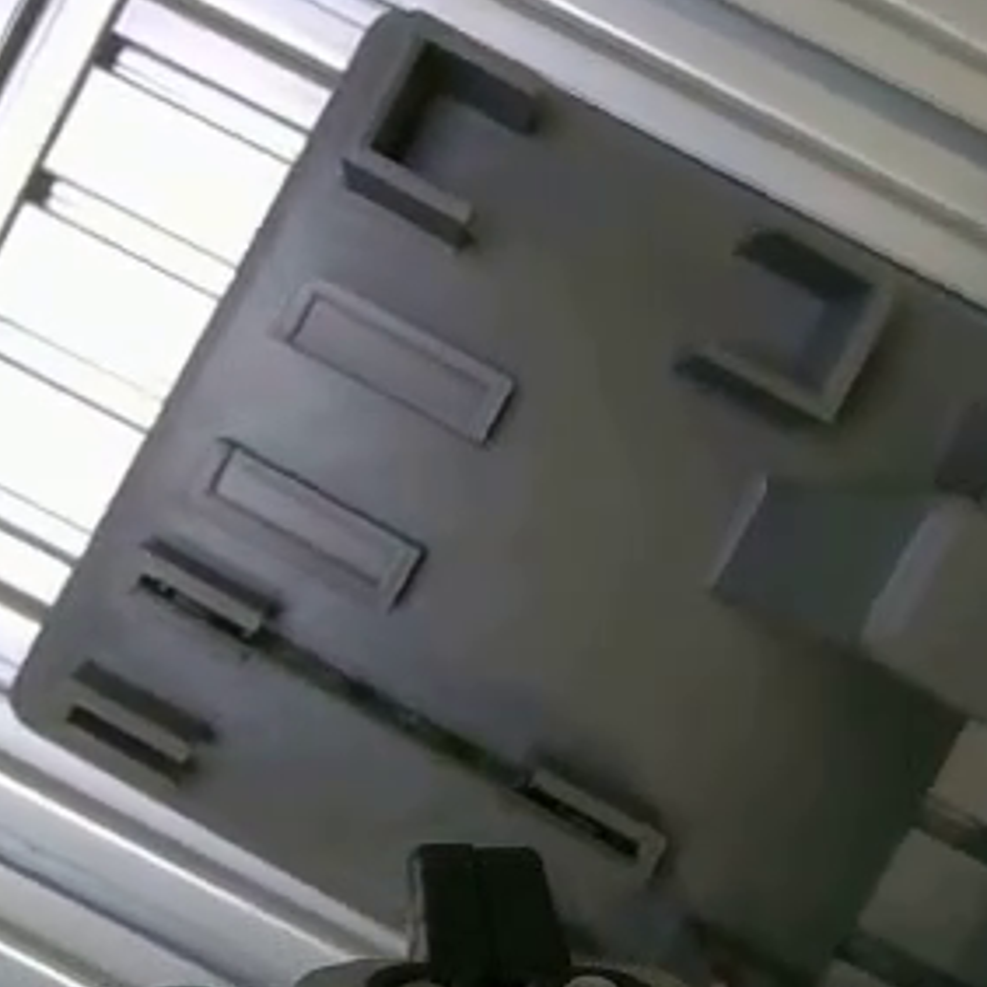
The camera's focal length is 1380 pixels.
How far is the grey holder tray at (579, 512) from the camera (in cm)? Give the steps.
Actual span: about 21.6 cm
Opposite edges: (197, 353), (942, 757)
Apparent span = sqrt((942 - 197)^2 + (757 - 353)^2) = 847 px
Depth = focal length * actual span / apparent span = 1380 * 21.6 / 847 = 35.2 cm
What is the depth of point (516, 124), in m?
0.343
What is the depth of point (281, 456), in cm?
34.9
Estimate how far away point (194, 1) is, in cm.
35.8
